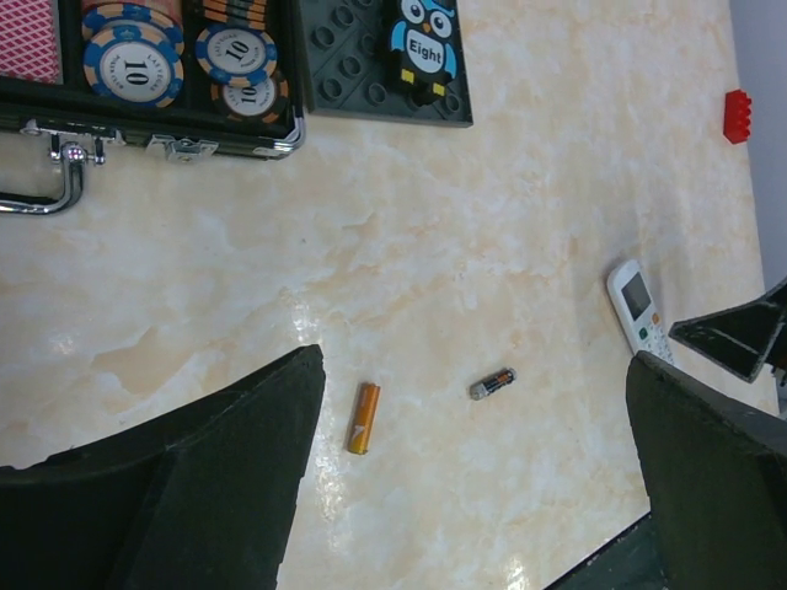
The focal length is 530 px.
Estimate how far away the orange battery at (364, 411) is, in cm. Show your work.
True span ≈ 4.2 cm
Opposite edges: (356, 452), (371, 384)
Apparent span = sqrt((371 - 356)^2 + (452 - 384)^2) = 70 px
Depth = focal length * true span / apparent span = 530 * 4.2 / 70 = 31.8 cm
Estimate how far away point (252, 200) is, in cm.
30.2
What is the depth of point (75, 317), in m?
0.245
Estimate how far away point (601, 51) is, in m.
0.537
